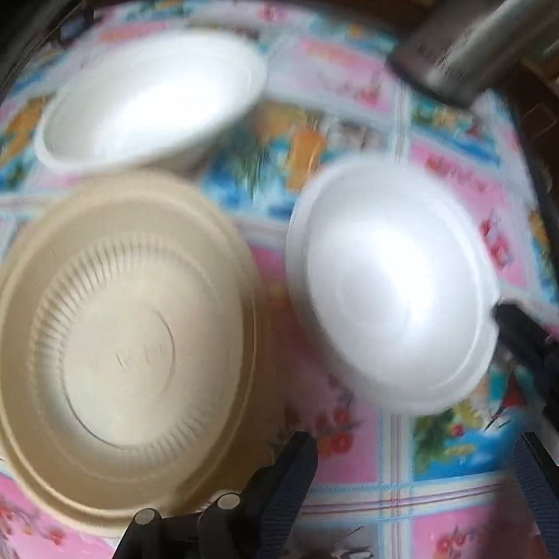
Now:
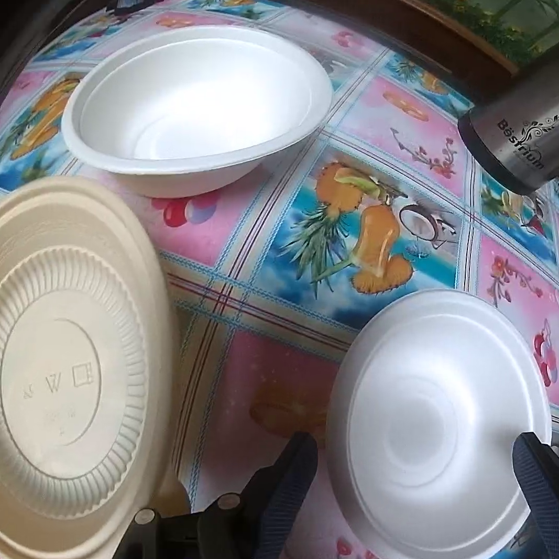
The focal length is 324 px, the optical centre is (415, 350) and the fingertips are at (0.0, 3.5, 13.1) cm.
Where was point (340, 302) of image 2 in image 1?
[273, 199]
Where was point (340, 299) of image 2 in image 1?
[273, 198]
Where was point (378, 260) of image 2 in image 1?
[308, 164]
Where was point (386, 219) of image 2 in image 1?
[313, 136]
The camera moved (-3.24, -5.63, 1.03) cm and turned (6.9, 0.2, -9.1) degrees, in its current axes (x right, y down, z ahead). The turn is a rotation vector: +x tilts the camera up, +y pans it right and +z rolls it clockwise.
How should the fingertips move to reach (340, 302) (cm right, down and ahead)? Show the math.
Same point in image 1: (273, 199)
Lens distortion: too large to triangulate
Estimated depth ≈ 16.7 cm
Right of the camera = (x - centre x) · depth / focal length = (340 - 415) · 16.7 / 324 = -3.9 cm
Down from the camera = (y - centre y) · depth / focal length = (302 - 350) · 16.7 / 324 = -2.5 cm
From the fingertips = (right, down, depth) - fingertips = (-3.9, -2.5, 16.7) - (0.0, 3.5, 13.1) = (-3.9, -6.0, 3.6) cm
Between the fingers? no
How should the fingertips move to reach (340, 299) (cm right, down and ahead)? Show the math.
Same point in image 1: (273, 198)
Lens distortion: too large to triangulate
Estimated depth ≈ 16.7 cm
Right of the camera = (x - centre x) · depth / focal length = (340 - 415) · 16.7 / 324 = -3.9 cm
Down from the camera = (y - centre y) · depth / focal length = (299 - 350) · 16.7 / 324 = -2.6 cm
From the fingertips = (right, down, depth) - fingertips = (-3.9, -2.6, 16.7) - (0.0, 3.5, 13.1) = (-3.9, -6.1, 3.6) cm
Between the fingers? no
